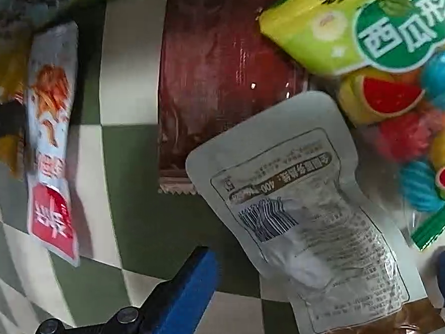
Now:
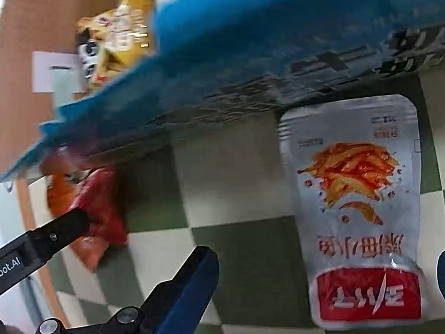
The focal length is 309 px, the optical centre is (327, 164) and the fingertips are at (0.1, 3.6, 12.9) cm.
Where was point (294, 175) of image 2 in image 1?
[28, 89]
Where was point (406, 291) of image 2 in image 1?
[65, 221]
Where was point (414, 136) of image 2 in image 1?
[72, 63]
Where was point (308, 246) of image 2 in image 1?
[25, 156]
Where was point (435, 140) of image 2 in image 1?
[101, 70]
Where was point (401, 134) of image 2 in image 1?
[71, 61]
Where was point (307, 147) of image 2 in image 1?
[33, 66]
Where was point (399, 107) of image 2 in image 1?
[73, 34]
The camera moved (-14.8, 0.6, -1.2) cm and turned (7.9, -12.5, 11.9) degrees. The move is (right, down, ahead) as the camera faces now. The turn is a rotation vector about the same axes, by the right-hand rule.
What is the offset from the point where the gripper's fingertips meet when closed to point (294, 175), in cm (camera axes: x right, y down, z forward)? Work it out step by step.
In image 1: (28, 89)
Lens distortion: too large to triangulate
Estimated depth ≈ 16.7 cm
Right of the camera = (x − centre x) × depth / focal length = (294 − 327) × 16.7 / 309 = -1.8 cm
Down from the camera = (y − centre y) × depth / focal length = (175 − 164) × 16.7 / 309 = 0.6 cm
Offset = (right, down, depth) − fingertips = (-1.8, 0.6, 16.7) − (0.1, 3.6, 12.9) = (-1.9, -3.0, 3.8) cm
Would the fingertips close on that exact spot? no
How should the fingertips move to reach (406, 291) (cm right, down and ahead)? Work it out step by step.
In image 1: (65, 221)
Lens distortion: too large to triangulate
Estimated depth ≈ 15.9 cm
Right of the camera ≈ 4.4 cm
Down from the camera ≈ 7.1 cm
Offset = (right, down, depth) − fingertips = (4.4, 7.1, 15.9) − (0.1, 3.6, 12.9) = (4.3, 3.5, 3.0) cm
Would the fingertips close on that exact spot? no
